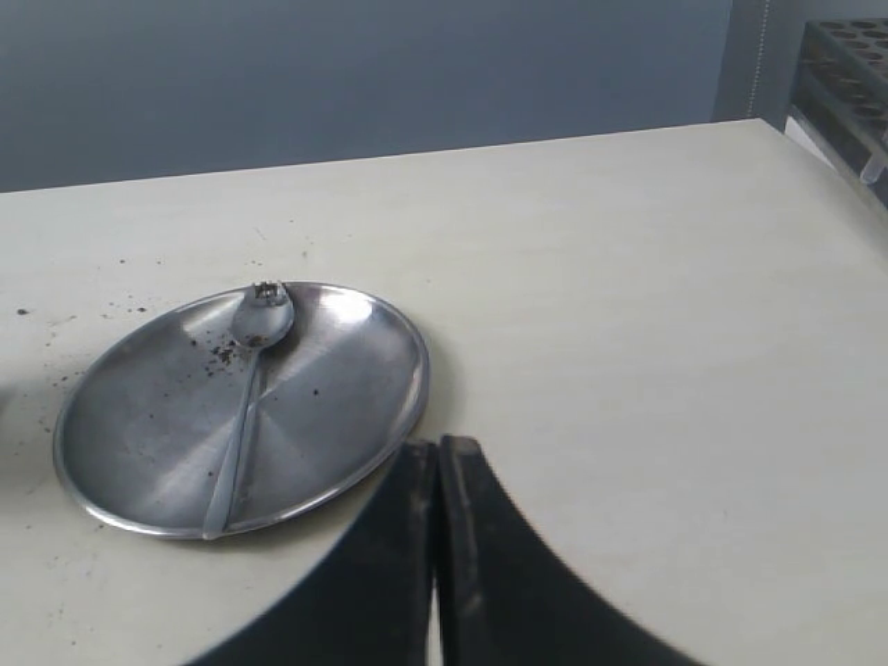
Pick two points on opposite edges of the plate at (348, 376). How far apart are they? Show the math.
Real size ≈ 20.3 cm
Opposite edges: (57, 472), (426, 348)
Size in pixels = √((426 − 57)² + (472 − 348)²) = 389 px
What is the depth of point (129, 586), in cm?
31.2
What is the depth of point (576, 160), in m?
0.64
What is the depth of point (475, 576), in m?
0.07
